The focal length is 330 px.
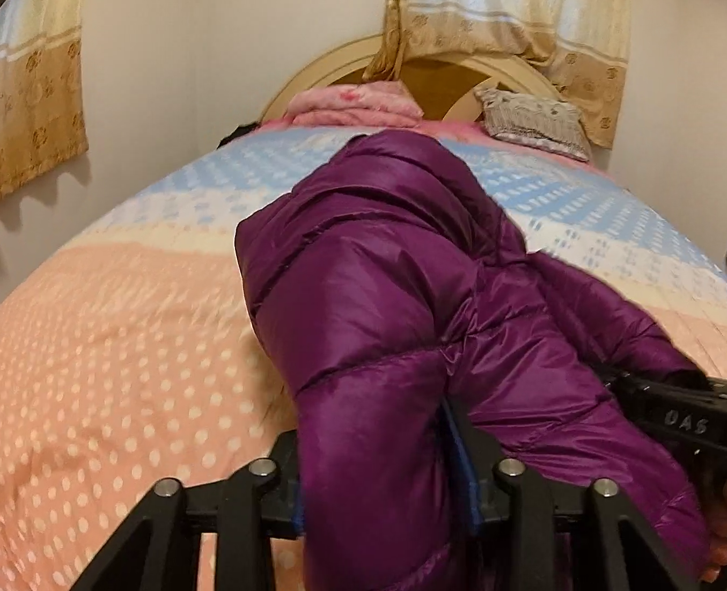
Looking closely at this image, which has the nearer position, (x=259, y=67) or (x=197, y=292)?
(x=197, y=292)

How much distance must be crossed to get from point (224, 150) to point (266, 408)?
0.958m

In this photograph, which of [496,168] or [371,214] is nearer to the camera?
[371,214]

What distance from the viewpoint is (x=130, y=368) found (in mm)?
217

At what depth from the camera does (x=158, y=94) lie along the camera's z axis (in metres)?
1.345

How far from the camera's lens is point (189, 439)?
0.580 feet

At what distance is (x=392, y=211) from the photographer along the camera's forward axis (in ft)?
0.383

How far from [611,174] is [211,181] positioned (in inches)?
80.98

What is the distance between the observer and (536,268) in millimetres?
169

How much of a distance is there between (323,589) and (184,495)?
42 millimetres

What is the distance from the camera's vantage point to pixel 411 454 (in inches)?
3.19

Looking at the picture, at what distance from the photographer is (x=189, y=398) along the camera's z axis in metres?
0.203

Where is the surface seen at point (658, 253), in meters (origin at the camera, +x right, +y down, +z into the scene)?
(0.608, -0.104, 0.483)

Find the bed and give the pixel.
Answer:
[84,335]

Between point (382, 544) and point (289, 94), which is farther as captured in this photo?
point (289, 94)

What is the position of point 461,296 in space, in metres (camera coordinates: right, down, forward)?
(0.036, 0.000, 0.118)

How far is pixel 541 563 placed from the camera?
0.122 feet

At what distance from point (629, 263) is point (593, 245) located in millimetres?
71
